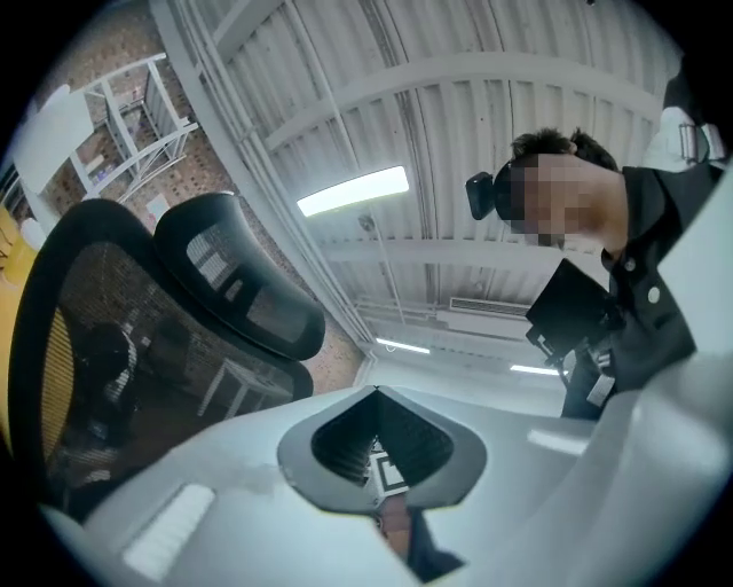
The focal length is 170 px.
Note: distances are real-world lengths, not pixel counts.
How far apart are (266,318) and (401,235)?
210.4 cm

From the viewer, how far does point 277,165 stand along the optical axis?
183.1 cm

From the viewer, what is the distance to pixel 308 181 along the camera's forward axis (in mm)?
1908

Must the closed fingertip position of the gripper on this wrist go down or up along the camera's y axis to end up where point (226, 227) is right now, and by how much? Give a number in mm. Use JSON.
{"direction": "up", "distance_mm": 150}

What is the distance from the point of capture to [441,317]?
2.564 meters

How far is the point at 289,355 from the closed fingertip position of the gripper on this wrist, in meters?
0.286

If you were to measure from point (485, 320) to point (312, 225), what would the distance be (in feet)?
9.712

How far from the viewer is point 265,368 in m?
0.286

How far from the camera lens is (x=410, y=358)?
4115mm

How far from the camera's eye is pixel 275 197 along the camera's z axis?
1.814 metres

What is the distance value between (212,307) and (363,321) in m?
3.555

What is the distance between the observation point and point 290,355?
0.329 m

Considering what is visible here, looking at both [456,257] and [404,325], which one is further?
[404,325]

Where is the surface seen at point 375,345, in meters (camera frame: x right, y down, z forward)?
(0.124, 1.242, 4.302)

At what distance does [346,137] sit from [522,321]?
292.5cm

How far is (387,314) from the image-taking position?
3359mm

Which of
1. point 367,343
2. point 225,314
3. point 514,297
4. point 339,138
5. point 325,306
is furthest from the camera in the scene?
point 367,343

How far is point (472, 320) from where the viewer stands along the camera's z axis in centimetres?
233.6

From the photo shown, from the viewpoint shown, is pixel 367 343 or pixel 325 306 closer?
pixel 325 306

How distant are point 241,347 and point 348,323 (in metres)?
3.714

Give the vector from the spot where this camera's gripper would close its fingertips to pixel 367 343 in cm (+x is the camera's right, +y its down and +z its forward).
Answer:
(-8.8, 114.4, 424.7)

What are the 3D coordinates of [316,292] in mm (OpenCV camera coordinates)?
(-946, -68, 2988)

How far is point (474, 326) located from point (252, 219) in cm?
347.0

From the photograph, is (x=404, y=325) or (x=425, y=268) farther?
(x=404, y=325)

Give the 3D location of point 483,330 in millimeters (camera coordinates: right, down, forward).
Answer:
(1768, 529, 2395)

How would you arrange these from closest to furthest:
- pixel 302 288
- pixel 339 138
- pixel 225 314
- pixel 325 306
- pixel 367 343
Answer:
1. pixel 225 314
2. pixel 339 138
3. pixel 302 288
4. pixel 325 306
5. pixel 367 343

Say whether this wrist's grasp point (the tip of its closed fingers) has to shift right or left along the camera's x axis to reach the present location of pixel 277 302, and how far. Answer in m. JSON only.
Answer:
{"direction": "left", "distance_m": 0.183}
